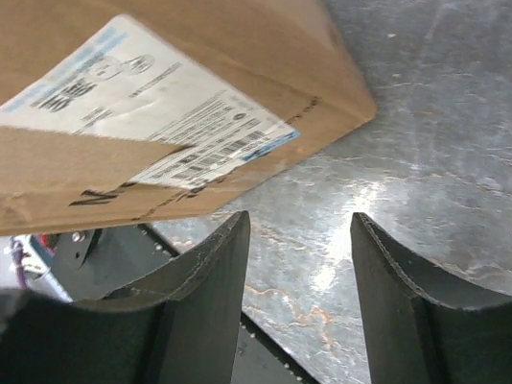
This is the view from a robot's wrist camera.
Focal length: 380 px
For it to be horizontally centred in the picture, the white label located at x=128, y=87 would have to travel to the right.
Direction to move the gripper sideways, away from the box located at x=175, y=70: right.
